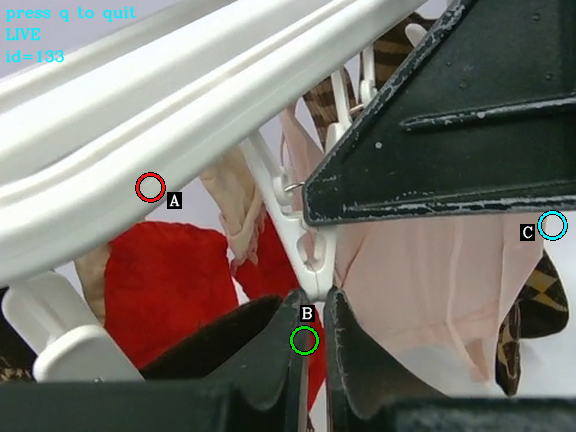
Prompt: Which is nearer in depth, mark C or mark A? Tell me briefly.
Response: Should be mark A.

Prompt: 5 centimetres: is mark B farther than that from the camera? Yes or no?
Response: yes

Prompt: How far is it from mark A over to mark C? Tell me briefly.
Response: It comes to 63.8 centimetres.

